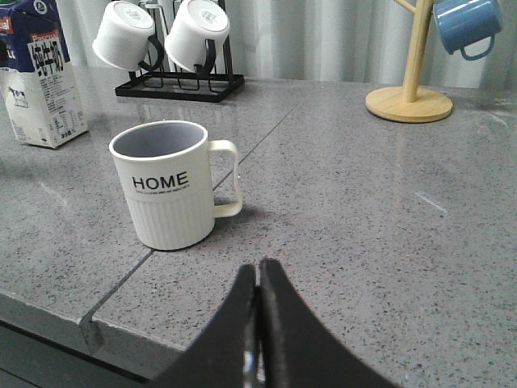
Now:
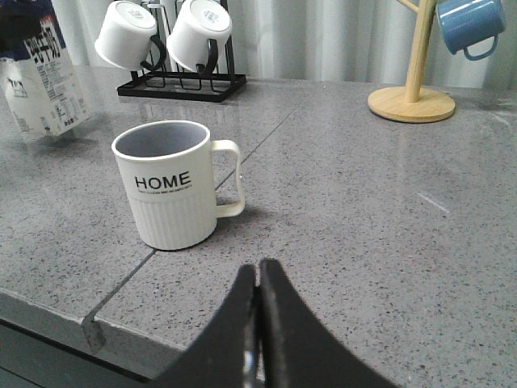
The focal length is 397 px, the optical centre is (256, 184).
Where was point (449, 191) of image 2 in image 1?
[446, 190]
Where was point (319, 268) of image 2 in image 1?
[317, 268]
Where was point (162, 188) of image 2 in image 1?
[160, 188]
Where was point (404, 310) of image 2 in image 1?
[401, 309]
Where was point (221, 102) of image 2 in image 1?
[219, 102]
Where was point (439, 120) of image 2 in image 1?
[436, 120]
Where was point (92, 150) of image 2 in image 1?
[90, 151]
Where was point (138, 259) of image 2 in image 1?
[136, 259]
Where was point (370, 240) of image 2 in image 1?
[367, 240]
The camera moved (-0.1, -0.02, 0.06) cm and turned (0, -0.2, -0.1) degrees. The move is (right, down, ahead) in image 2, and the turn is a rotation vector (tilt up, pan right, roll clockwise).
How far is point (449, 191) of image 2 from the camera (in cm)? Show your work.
Match in image 1: (446, 190)
Lens distortion: small
Without the rotation = (446, 190) rotated by (0, 0.2, 0.1) degrees = (448, 190)
Shift in x = 448 - 449 = -1 px, too small to triangulate
Estimated depth ≈ 42.1 cm
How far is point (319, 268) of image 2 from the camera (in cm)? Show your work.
Match in image 1: (317, 268)
Lens distortion: small
Without the rotation = (317, 268) rotated by (0, 0.2, 0.1) degrees = (318, 268)
Shift in x = 318 - 319 = -1 px, too small to triangulate
Estimated depth ≈ 33.1 cm
